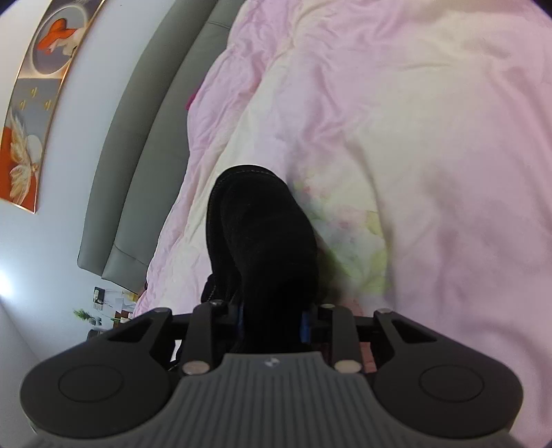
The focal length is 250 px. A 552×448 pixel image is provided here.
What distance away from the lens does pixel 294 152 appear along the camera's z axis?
303 mm

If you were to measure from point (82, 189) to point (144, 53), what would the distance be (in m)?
0.869

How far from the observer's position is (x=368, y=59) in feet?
0.777

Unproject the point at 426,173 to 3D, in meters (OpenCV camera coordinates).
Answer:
(0.105, -0.038, 0.152)

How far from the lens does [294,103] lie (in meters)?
0.349

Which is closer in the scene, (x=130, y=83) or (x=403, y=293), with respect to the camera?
(x=403, y=293)

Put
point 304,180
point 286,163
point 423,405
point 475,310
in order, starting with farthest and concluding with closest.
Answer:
point 286,163
point 304,180
point 475,310
point 423,405

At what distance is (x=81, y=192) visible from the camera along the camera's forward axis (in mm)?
1247

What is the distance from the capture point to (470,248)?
4.57 inches

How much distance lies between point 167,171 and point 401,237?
1173 mm

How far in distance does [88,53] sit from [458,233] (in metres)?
1.631

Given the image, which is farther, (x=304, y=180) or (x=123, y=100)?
(x=123, y=100)

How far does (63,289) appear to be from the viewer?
1.532 m

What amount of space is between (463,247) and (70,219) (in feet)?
6.085

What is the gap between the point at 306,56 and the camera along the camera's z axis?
0.368 m

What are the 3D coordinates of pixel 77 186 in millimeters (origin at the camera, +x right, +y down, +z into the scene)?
(-1191, -257, 1222)

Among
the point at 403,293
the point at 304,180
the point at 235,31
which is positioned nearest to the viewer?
the point at 403,293

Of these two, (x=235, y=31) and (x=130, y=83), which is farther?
(x=130, y=83)

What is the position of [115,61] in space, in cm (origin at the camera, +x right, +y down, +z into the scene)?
(-83.0, -87.9, 94.8)

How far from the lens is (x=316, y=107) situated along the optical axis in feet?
0.967

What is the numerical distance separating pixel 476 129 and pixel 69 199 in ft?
5.920

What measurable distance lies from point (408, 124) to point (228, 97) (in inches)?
23.90

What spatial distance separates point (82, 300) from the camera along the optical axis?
1632 mm
